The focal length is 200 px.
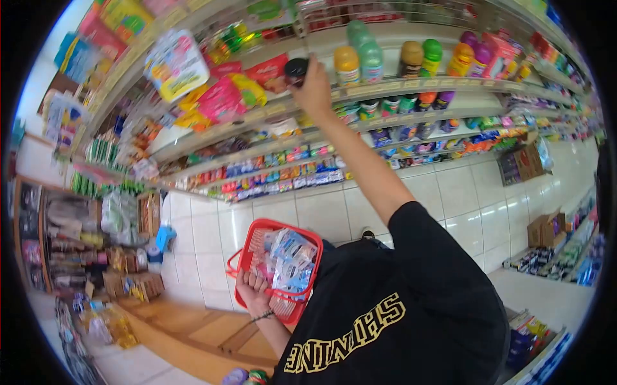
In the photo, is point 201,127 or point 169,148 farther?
point 169,148

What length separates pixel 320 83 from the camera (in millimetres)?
410

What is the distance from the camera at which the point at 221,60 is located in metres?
0.844

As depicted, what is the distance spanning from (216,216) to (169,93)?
1.957 m

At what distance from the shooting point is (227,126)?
568 millimetres

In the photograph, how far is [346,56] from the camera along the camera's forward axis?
38.3 cm

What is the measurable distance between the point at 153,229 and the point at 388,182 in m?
2.946

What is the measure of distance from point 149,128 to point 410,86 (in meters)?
1.036

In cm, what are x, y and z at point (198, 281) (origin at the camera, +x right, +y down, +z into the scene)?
(-132.9, 109.4, 186.5)

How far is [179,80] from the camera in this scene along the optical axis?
0.663ft

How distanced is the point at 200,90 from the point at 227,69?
0.110 m

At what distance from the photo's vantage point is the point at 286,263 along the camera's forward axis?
708 millimetres

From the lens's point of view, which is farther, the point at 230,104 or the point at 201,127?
the point at 201,127

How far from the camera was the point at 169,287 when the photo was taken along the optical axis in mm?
1992

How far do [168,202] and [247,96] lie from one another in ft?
8.247

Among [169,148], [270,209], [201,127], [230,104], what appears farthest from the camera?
[270,209]

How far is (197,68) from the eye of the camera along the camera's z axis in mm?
195

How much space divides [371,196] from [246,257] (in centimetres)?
58.6

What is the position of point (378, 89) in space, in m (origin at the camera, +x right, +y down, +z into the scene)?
(0.193, -0.285, 0.489)

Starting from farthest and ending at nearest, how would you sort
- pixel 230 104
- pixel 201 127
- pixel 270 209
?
pixel 270 209, pixel 201 127, pixel 230 104

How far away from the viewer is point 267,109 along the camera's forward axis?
52.5 cm

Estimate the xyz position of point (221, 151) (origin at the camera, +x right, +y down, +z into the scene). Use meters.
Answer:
(-0.367, -0.156, 0.744)
